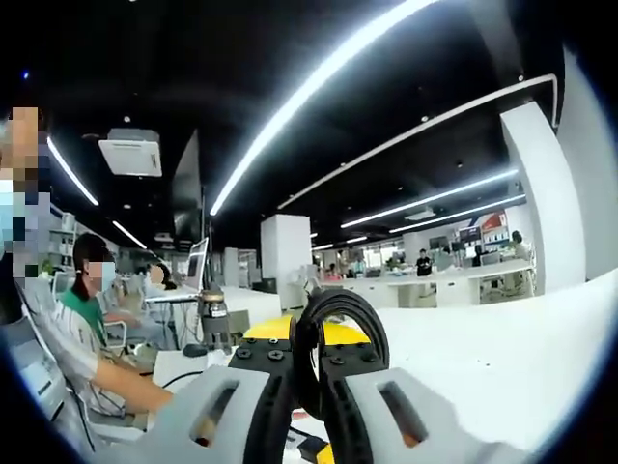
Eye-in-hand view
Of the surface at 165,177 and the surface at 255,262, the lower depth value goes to the surface at 165,177.
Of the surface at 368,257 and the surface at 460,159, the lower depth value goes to the surface at 460,159.
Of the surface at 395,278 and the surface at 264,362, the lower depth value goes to the surface at 264,362.
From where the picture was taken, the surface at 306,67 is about 5.1 feet away.
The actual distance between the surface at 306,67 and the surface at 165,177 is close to 9.4 feet.
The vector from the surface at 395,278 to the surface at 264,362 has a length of 10.9 feet.
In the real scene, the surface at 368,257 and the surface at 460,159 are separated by 10.0 feet, point to point.
